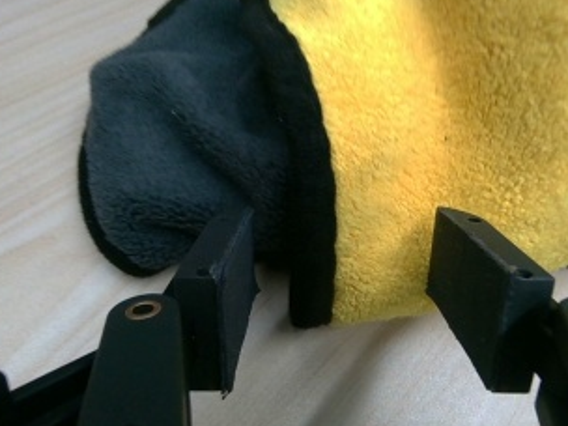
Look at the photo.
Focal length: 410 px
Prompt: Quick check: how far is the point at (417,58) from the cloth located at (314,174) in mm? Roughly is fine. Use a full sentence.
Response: The direct distance between the point at (417,58) and the cloth located at (314,174) works out to 40 mm.

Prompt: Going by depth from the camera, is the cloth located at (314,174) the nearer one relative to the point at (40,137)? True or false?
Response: true

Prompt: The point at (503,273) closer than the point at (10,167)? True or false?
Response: true

